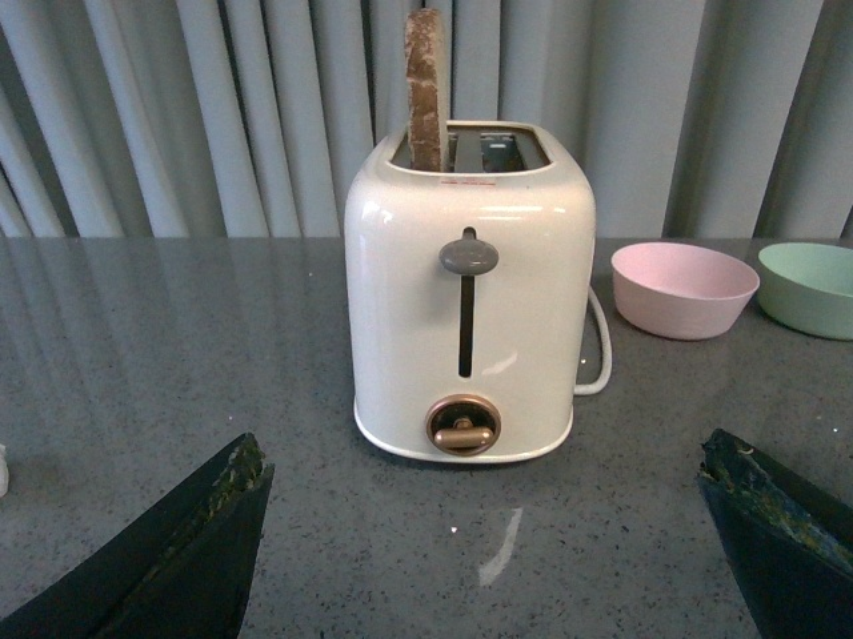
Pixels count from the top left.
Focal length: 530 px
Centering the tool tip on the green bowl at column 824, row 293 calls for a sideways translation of 0.300 meters to the right.
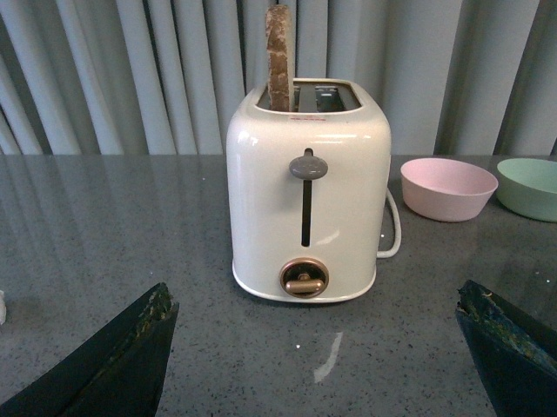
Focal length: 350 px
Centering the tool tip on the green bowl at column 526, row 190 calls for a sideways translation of 0.293 meters to the right.
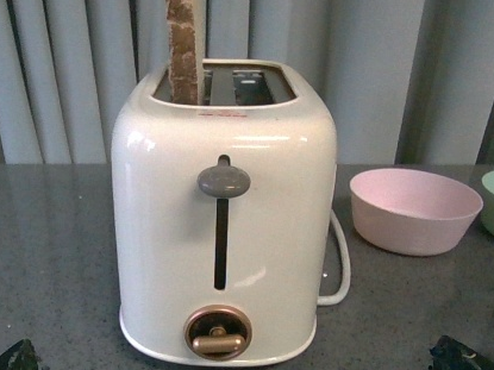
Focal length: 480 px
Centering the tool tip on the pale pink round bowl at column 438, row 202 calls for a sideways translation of 0.247 meters to the right.
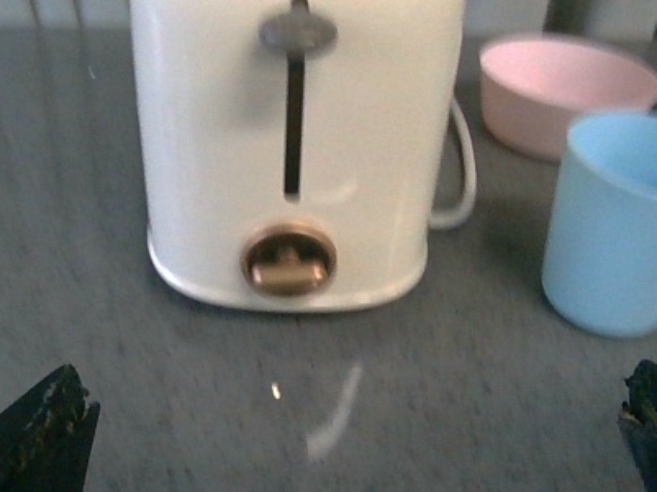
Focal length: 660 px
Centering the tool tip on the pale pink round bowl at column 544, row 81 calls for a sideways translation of 0.186 meters to the right.
